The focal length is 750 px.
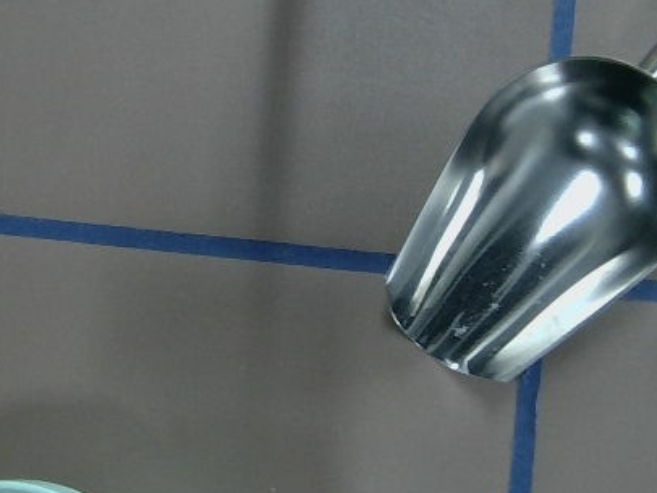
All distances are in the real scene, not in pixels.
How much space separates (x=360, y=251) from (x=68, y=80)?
169 millimetres

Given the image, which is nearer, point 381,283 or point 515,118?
point 515,118

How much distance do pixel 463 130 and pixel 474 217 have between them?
1.92 inches

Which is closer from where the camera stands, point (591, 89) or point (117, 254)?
point (591, 89)

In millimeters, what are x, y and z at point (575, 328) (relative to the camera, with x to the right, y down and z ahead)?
(105, 35, 322)

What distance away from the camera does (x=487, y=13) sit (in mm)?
360

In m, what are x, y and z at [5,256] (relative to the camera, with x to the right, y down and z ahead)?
(-0.161, 0.005, 0.368)

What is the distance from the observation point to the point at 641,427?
341 mm

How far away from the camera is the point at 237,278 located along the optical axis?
359 mm

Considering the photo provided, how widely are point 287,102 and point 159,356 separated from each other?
5.43 inches

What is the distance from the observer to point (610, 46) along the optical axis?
0.355m

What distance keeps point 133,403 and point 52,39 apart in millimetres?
187

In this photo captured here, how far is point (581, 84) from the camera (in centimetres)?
31.5

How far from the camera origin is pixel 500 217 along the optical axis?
1.088ft

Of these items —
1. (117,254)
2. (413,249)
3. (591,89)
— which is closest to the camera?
(591,89)

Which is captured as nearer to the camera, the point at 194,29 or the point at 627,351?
the point at 627,351

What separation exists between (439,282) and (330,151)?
0.082m

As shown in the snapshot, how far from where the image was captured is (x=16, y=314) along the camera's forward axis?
0.366 metres

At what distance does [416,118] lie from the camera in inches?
14.12

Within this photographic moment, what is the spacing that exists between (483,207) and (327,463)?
0.138m

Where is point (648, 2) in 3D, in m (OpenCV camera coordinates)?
(0.149, -0.114, 0.355)

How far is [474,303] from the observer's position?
33.6cm

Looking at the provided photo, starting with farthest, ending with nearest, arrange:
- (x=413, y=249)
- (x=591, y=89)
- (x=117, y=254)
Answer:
(x=117, y=254)
(x=413, y=249)
(x=591, y=89)
